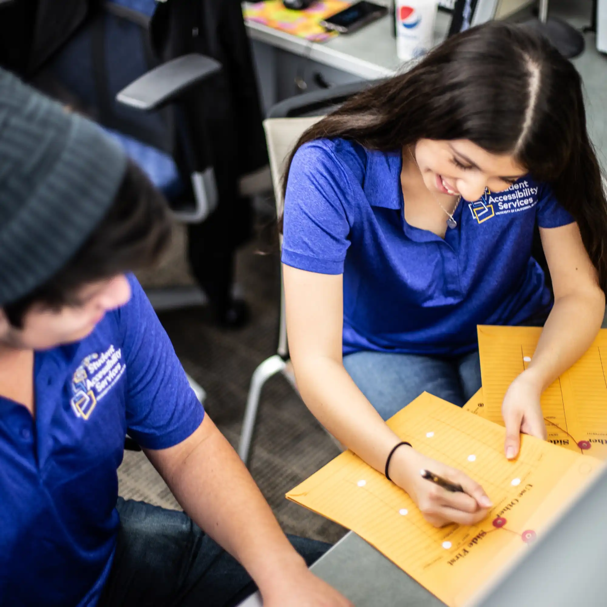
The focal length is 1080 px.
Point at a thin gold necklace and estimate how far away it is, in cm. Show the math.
Position in the image: (449, 215)
Endpoints: (407, 147), (456, 226)
Size in pixels = sqrt((456 - 407)^2 + (226 - 147)^2) = 93 px
True size ≈ 15.3 cm
Depth = focal length * true size / size in pixels = 1080 * 15.3 / 93 = 177.7 cm
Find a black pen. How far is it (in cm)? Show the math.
Position in the image: (441, 481)
Endpoints: (419, 471), (465, 492)
Size in pixels = sqrt((465 - 419)^2 + (492 - 471)^2) = 51 px
True size ≈ 6.4 cm
Depth = focal length * true size / size in pixels = 1080 * 6.4 / 51 = 135.5 cm
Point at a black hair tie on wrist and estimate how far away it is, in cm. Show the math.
Position in the image: (391, 457)
Endpoints: (383, 474), (403, 440)
Size in pixels = sqrt((403 - 383)^2 + (474 - 440)^2) = 39 px
True size ≈ 5.3 cm
Depth = focal length * true size / size in pixels = 1080 * 5.3 / 39 = 146.8 cm
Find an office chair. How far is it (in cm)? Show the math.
Position in the image: (280, 148)
Endpoints: (247, 460), (307, 93)
Size in pixels = sqrt((307 - 247)^2 + (460 - 93)^2) = 372 px
True size ≈ 64.1 cm
Depth = focal length * true size / size in pixels = 1080 * 64.1 / 372 = 186.1 cm
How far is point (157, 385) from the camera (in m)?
1.485
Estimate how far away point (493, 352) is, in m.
1.653
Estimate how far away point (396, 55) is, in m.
2.428
